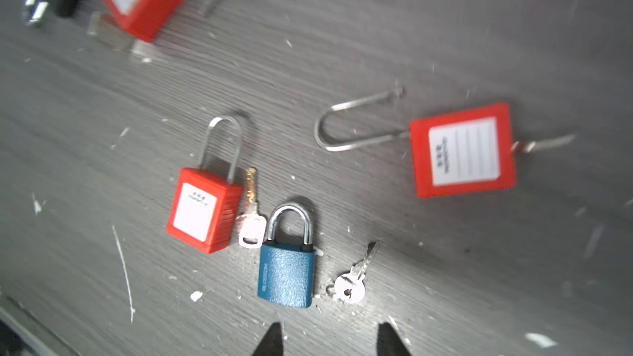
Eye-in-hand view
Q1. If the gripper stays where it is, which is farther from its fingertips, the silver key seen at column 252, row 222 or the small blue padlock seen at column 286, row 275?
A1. silver key

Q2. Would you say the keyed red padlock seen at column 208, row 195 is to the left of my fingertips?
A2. Yes.

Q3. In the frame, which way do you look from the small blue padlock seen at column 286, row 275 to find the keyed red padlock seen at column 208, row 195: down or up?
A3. up

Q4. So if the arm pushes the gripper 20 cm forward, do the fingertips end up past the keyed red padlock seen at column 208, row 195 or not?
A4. Yes.

